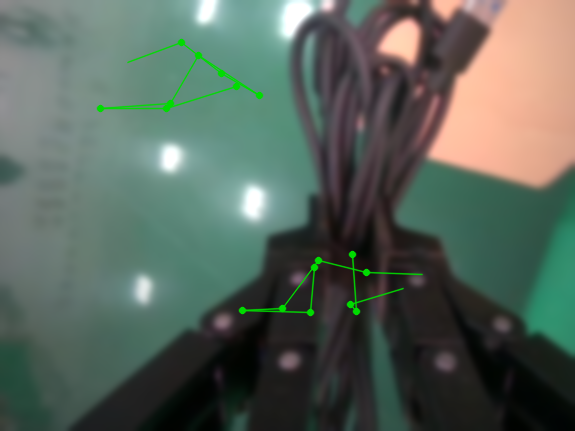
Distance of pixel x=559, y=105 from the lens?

approx. 37 cm

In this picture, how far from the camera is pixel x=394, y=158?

approx. 15 cm

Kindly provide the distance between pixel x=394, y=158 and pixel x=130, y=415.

approx. 10 cm

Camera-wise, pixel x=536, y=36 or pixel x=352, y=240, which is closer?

pixel x=352, y=240

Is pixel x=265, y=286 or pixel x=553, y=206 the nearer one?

pixel x=265, y=286

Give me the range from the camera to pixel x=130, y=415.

approx. 9 cm

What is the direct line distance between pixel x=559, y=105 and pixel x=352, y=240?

approx. 30 cm

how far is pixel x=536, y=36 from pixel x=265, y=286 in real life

approx. 36 cm

